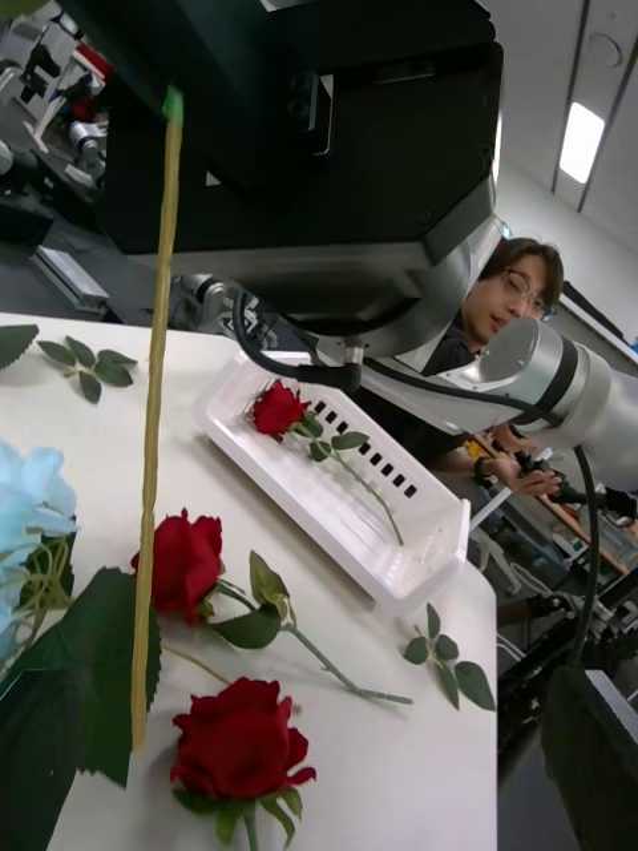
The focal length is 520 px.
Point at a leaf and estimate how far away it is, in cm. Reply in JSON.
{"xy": [472, 681], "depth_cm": 62.4}
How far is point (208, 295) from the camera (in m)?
2.143
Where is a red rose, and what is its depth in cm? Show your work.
Location: (242, 739)
Opposite edges: (177, 760), (288, 726)
Apparent size = sqrt((288 - 177)**2 + (760 - 726)**2) = 116 px
True size ~ 6.7 cm
Distance from the camera = focal length * true size / apparent size = 520 * 6.7 / 116 = 30.0 cm
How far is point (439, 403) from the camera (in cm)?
30.5
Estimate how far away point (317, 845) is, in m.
0.339
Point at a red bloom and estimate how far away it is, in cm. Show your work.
Location: (278, 408)
Opposite edges: (258, 431), (296, 392)
Apparent size = sqrt((296 - 258)**2 + (431 - 392)**2) = 54 px
True size ~ 8.1 cm
Distance from the camera = focal length * true size / apparent size = 520 * 8.1 / 54 = 78.0 cm
